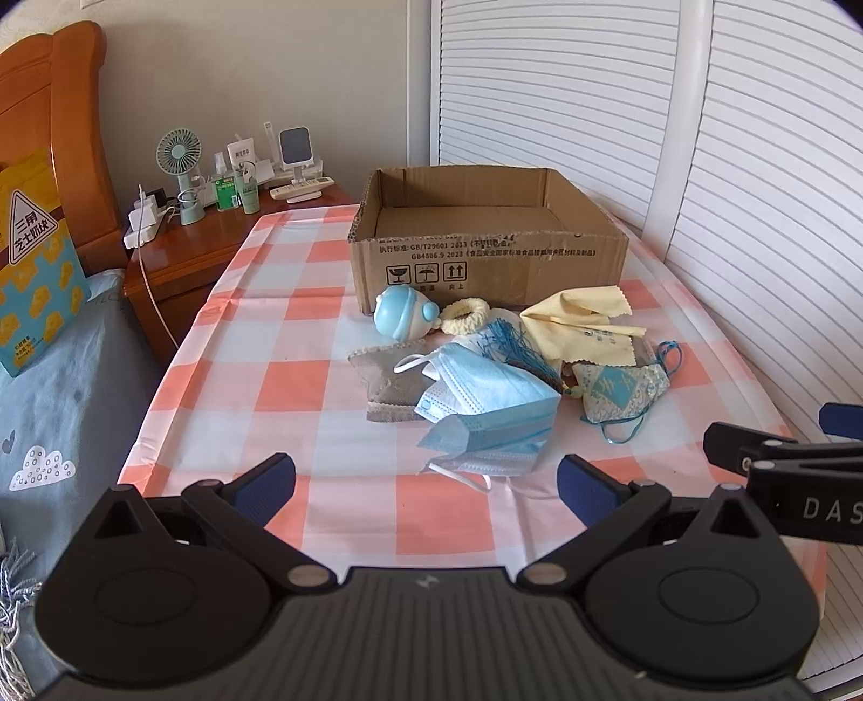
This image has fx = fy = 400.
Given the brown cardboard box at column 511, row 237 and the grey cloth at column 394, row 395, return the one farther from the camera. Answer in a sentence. Of the brown cardboard box at column 511, row 237 and the grey cloth at column 394, row 395, the one sitting further away is the brown cardboard box.
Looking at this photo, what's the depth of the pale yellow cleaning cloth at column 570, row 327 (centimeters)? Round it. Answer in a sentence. The pale yellow cleaning cloth at column 570, row 327 sits 33cm from the camera.
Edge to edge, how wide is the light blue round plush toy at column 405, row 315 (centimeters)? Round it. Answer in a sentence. Side to side, the width of the light blue round plush toy at column 405, row 315 is about 5cm.
